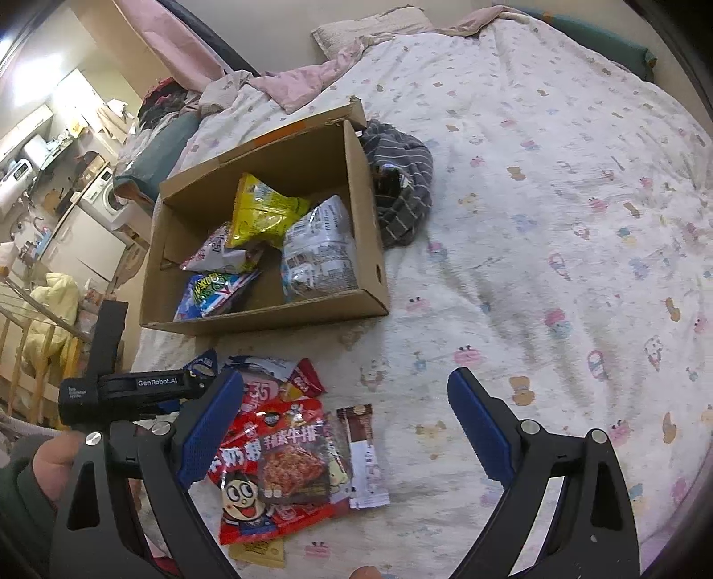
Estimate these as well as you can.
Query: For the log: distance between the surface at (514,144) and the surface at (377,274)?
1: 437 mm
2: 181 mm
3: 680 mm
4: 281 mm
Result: 4
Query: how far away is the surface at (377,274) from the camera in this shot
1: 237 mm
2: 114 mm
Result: 1
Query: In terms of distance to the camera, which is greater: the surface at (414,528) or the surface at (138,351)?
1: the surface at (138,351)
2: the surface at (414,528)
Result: 1
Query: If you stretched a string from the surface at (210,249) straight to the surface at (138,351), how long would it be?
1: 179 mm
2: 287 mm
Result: 2
